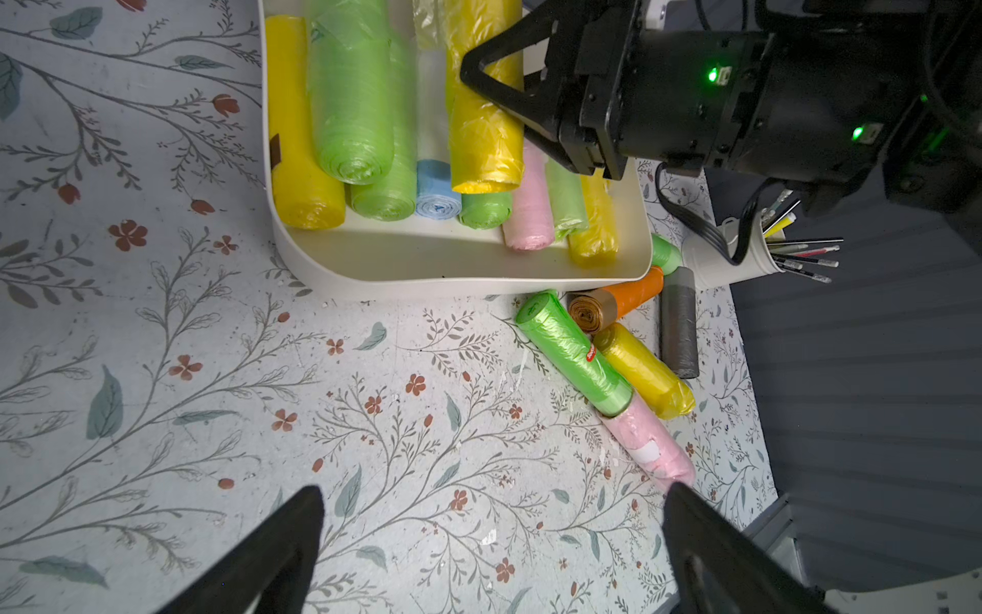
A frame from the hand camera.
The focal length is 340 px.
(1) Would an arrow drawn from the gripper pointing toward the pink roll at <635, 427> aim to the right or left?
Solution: Right.
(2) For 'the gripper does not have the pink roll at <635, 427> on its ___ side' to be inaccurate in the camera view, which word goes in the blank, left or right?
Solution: Right.
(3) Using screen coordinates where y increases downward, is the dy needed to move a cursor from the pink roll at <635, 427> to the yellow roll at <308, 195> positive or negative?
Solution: Negative.
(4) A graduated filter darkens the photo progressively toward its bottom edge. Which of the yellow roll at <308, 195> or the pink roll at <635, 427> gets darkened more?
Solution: The pink roll.
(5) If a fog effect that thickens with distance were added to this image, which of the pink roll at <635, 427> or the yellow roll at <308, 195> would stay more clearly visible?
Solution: The yellow roll.
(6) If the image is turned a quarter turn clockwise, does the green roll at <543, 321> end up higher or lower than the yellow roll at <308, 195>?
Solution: Lower.
